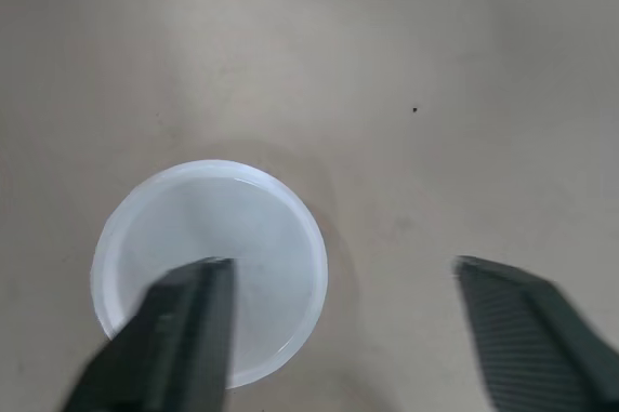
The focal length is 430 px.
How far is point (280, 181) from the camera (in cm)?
12.8
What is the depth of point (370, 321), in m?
0.122
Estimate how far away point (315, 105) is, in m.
0.133
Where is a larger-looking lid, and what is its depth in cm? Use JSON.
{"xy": [261, 230], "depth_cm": 12.1}
